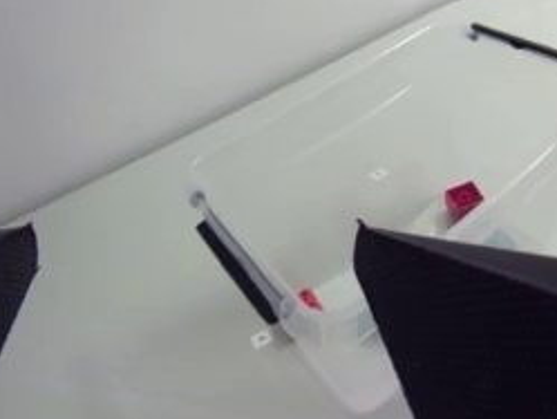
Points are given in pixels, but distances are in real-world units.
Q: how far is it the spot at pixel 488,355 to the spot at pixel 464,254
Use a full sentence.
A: Measured in 3D, the distance from the spot at pixel 488,355 to the spot at pixel 464,254 is 20 millimetres.
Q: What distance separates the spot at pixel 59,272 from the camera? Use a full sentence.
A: The z-distance from the camera to the spot at pixel 59,272 is 570 millimetres.
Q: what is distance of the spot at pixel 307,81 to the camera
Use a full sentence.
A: In this image, the depth of the spot at pixel 307,81 is roughly 764 millimetres.
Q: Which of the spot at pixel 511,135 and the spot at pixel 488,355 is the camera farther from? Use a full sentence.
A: Measured from the camera, the farther of the spot at pixel 511,135 and the spot at pixel 488,355 is the spot at pixel 511,135.
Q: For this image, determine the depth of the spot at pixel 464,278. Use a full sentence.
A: The distance from the camera to the spot at pixel 464,278 comes out to 82 millimetres.
